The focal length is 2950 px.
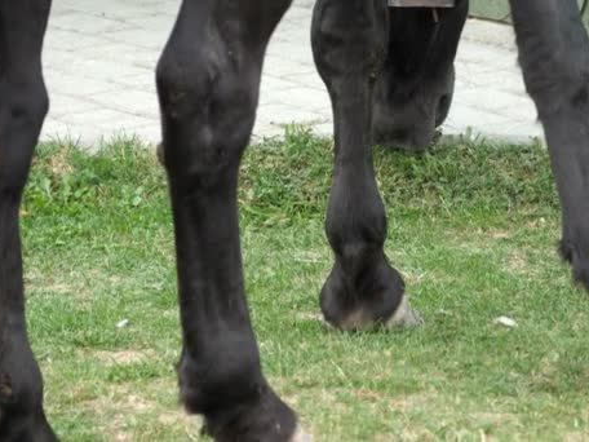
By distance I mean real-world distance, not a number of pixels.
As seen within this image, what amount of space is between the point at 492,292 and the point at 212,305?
10.3 ft

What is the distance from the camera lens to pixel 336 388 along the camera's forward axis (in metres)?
7.35

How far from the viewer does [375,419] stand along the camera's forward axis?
22.3ft

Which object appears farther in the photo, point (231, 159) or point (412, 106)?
point (412, 106)

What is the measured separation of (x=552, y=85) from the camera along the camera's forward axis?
6812mm

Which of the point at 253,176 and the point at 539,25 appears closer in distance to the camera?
the point at 539,25

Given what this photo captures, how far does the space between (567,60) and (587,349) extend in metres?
1.16

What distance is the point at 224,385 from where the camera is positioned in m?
5.92

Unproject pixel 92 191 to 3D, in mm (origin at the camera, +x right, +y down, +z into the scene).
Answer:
(-761, -109, 11097)

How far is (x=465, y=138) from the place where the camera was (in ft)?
38.2

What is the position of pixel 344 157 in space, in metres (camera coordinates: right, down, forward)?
(0.14, -0.18, 8.27)

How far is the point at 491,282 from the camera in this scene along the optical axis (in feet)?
30.3

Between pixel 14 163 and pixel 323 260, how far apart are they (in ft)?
12.2

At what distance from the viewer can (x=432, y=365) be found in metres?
7.68

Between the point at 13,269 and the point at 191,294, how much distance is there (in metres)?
0.40

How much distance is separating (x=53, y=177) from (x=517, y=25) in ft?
15.3

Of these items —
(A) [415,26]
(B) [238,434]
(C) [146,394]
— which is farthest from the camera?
(A) [415,26]

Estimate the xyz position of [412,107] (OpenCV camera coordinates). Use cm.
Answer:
(43, -41, 1062)

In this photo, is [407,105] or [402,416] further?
[407,105]

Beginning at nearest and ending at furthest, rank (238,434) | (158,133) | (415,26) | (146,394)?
(238,434) → (146,394) → (415,26) → (158,133)

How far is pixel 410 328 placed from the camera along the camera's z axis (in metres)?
8.28

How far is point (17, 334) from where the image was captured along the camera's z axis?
20.1 feet

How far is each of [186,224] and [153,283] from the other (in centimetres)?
344
